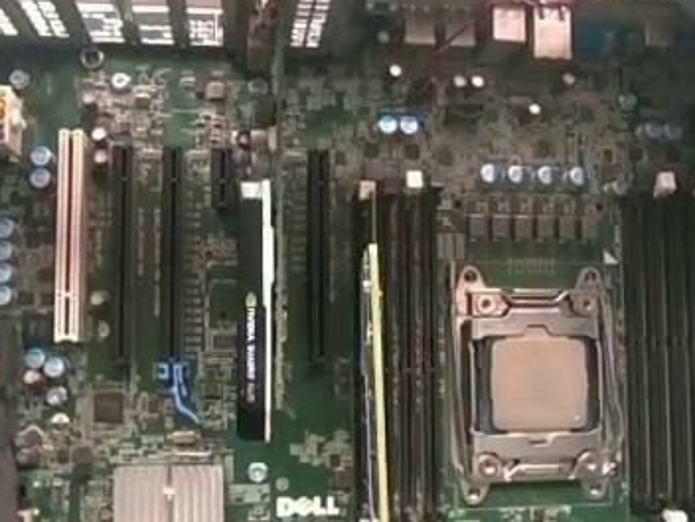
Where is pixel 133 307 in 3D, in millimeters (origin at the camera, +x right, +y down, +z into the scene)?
(-89, 19, 322)

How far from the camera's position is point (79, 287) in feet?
1.013

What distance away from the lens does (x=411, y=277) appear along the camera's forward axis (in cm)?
34.1

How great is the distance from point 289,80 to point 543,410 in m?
0.181

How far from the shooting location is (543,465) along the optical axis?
33.8 centimetres

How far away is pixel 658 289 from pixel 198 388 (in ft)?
0.693

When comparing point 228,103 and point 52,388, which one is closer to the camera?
point 52,388

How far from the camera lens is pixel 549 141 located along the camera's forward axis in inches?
14.14

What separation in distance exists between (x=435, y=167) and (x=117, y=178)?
0.448 feet

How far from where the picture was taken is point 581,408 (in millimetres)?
341

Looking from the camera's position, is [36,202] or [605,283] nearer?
[36,202]

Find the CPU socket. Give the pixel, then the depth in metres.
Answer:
(532,384), 0.339 metres

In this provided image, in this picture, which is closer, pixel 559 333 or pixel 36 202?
pixel 36 202

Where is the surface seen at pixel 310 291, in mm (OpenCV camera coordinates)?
(-15, 13, 331)

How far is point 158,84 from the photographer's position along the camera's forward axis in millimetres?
337

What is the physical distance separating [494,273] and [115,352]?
0.166 m

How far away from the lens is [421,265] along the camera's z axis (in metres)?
0.342

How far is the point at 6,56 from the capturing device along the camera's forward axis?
327 millimetres
